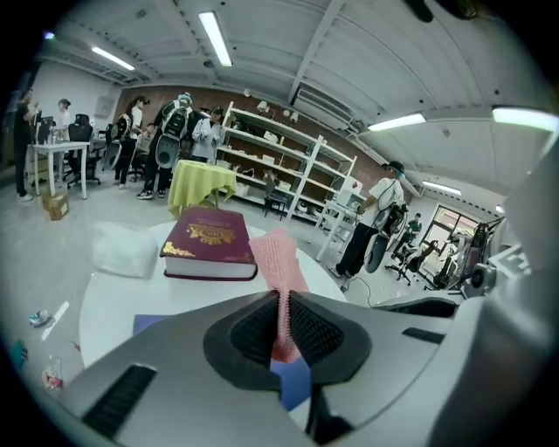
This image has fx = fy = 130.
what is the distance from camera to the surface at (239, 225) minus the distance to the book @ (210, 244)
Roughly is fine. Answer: 0.1 metres
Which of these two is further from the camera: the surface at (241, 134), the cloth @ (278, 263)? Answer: the surface at (241, 134)
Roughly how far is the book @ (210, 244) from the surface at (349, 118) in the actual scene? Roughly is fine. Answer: 3.3 metres
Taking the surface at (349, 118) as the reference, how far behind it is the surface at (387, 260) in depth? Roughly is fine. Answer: 0.6 metres
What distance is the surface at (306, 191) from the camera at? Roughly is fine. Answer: 3.2 metres
